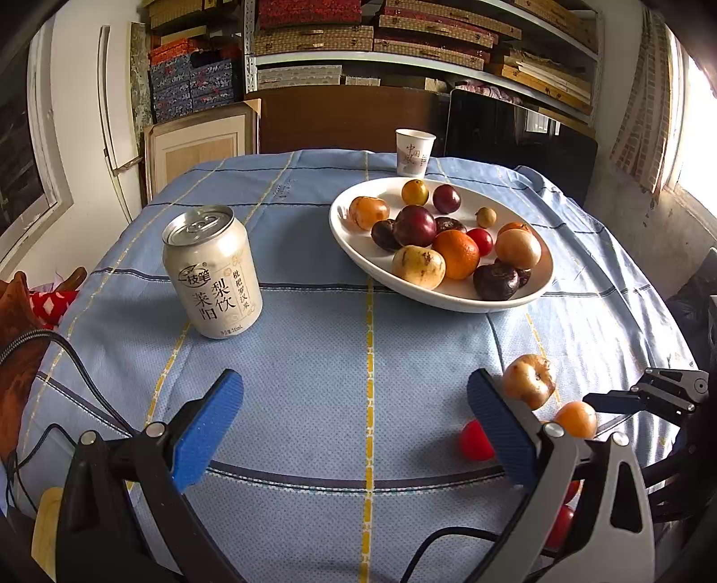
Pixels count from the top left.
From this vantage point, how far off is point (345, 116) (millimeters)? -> 1055 millimeters
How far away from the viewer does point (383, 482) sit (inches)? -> 5 inches
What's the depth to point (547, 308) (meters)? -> 0.24 meters
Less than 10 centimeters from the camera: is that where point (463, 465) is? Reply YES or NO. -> NO
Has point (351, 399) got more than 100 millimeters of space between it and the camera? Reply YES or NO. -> YES
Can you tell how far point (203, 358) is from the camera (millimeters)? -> 188 millimeters
